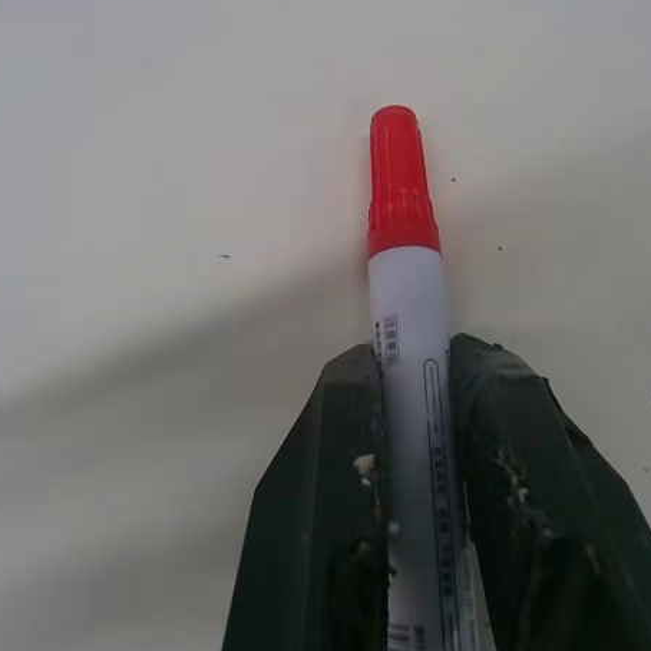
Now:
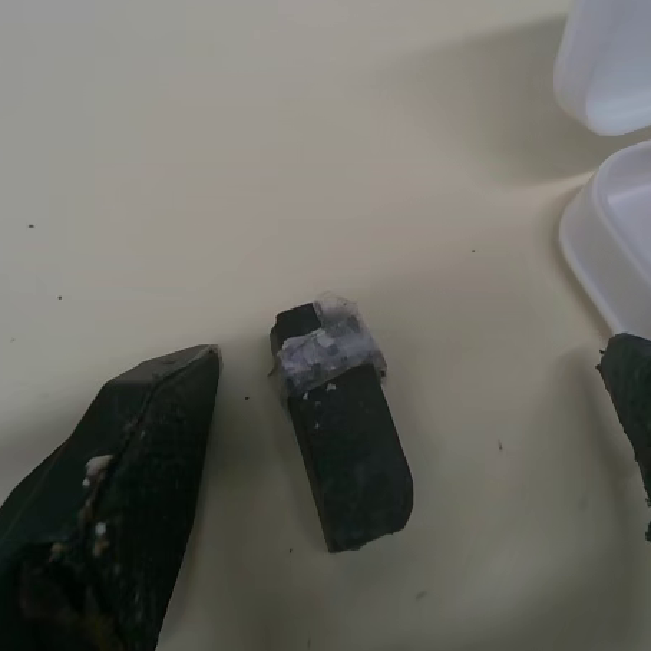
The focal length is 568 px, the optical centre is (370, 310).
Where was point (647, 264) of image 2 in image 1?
out of view
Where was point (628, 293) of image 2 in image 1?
out of view
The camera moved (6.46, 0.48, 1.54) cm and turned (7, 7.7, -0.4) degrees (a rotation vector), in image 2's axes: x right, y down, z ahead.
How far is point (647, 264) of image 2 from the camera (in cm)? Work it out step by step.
Same point in image 1: out of view, so can't triangulate
Depth by eye ≈ 11.4 cm
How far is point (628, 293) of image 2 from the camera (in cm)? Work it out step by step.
Same point in image 1: out of view, so can't triangulate
Depth by eye ≈ 11.6 cm
